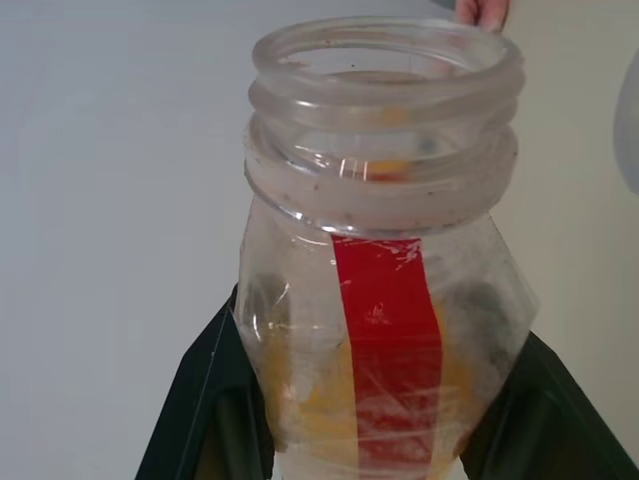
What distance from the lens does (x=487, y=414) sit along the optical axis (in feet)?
0.225

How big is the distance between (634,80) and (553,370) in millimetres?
299

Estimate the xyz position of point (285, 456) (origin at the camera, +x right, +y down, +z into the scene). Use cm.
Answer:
(-0.6, 4.0, 7.3)

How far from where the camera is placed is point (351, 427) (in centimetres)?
6.6

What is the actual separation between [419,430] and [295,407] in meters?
0.021

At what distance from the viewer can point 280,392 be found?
0.221 ft

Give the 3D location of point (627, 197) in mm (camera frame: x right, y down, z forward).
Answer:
(195, -27, 244)

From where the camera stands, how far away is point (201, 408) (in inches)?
2.33

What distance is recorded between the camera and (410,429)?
6.5cm

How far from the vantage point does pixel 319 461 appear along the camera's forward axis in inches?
2.79

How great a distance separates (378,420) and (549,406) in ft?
0.090

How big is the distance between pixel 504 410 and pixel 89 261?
0.464m

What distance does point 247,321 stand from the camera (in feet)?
0.230

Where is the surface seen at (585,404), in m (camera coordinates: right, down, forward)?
(0.043, 0.026, 0.063)

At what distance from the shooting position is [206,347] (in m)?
0.068

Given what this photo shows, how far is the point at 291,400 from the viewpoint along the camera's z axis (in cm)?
6.7
